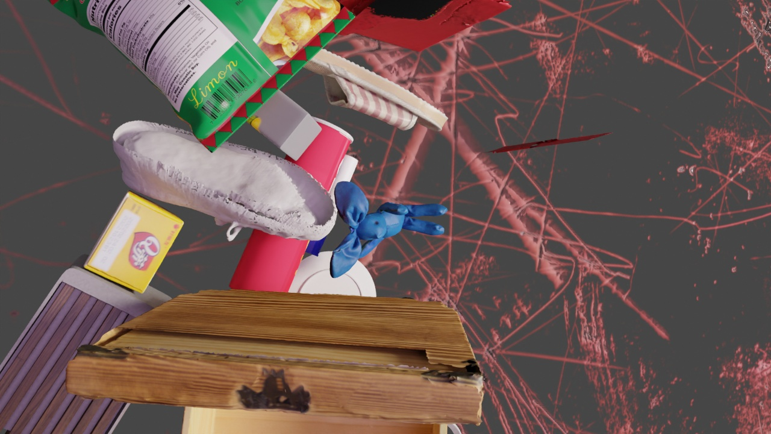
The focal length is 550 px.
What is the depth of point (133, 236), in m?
0.550
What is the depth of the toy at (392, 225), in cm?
70.6
